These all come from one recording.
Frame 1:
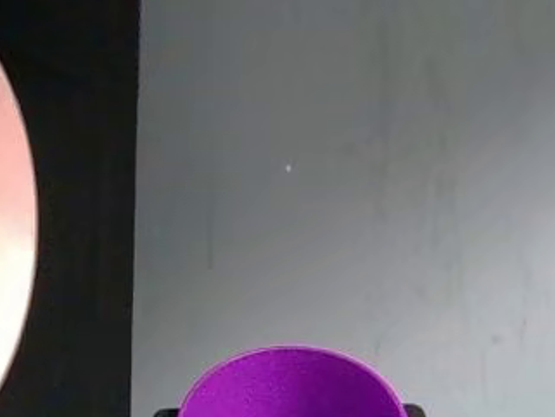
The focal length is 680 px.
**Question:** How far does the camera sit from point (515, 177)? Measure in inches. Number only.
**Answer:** 27.2

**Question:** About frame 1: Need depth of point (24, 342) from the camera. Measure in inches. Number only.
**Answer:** 13.8

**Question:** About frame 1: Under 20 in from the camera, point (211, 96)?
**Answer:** Nope

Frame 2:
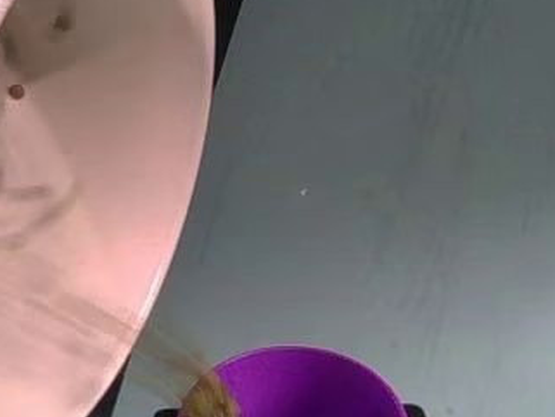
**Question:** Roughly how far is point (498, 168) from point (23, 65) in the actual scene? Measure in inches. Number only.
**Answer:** 24.4

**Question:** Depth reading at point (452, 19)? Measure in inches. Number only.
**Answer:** 30.2

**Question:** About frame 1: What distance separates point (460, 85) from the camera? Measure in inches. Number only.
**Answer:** 28.0

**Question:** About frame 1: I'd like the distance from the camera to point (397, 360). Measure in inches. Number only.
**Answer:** 27.7

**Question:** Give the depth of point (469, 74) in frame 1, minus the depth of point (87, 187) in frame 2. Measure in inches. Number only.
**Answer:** 19.5

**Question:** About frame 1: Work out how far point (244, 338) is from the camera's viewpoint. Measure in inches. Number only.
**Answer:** 29.2

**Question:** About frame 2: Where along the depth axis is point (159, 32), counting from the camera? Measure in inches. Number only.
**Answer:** 7.6

